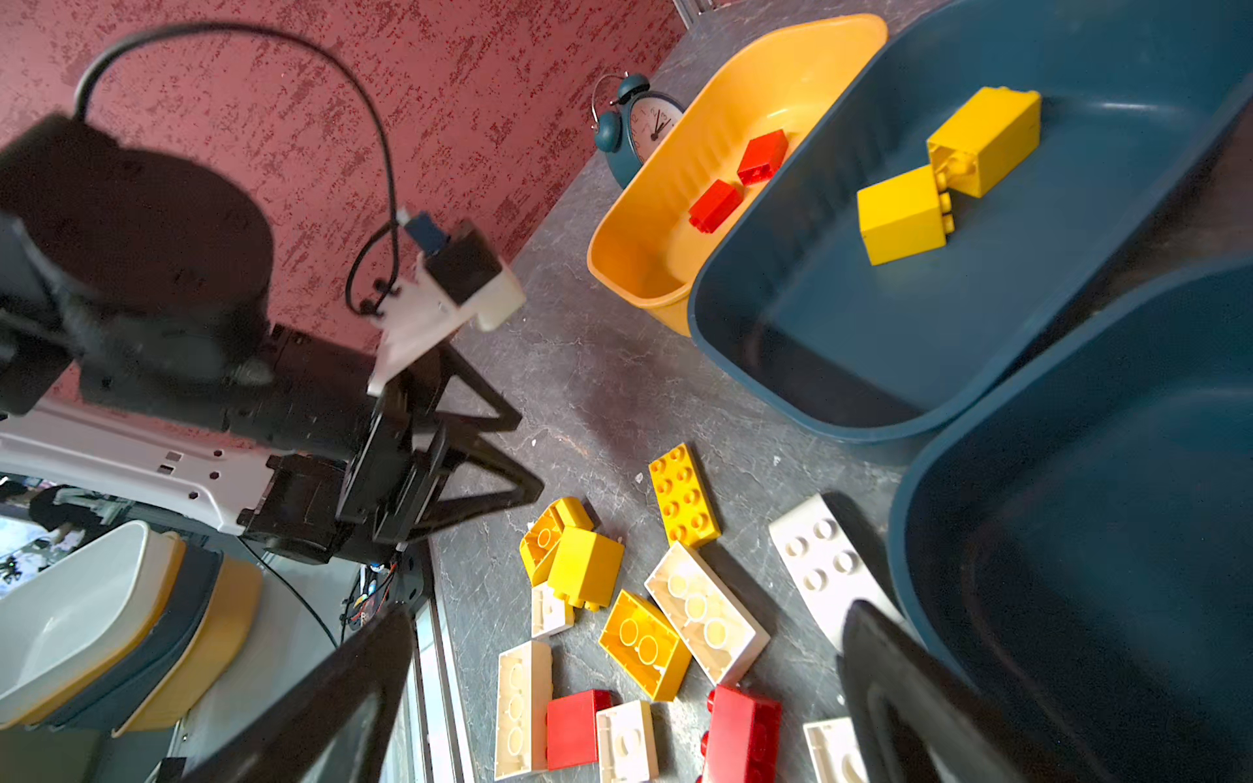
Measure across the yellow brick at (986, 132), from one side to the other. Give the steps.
Physical span ≈ 4.4 cm
Opposite edges: (962, 106), (1017, 165)
Apparent span = √((1017 - 962)² + (165 - 106)²) = 81 px
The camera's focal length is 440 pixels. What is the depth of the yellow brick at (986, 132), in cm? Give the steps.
Distance = focal length × physical span / apparent span = 440 × 4.4 / 81 = 23.9 cm
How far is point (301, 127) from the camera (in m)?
0.552
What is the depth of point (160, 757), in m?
0.641
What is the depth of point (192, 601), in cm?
60.9
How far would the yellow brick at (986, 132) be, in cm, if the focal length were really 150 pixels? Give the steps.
Distance = focal length × physical span / apparent span = 150 × 4.4 / 81 = 8.1 cm
